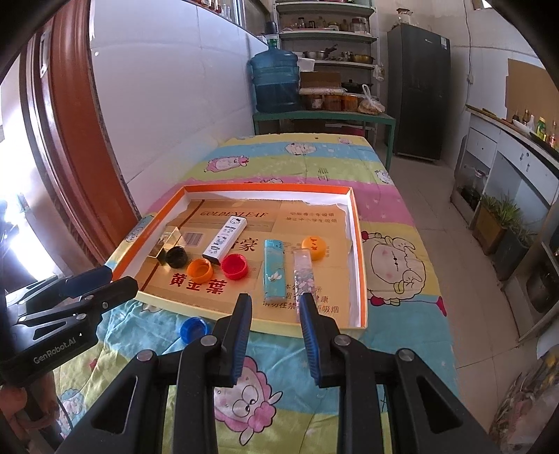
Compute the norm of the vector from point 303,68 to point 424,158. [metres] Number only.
1.57

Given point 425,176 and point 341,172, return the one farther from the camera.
point 425,176

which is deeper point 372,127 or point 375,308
point 372,127

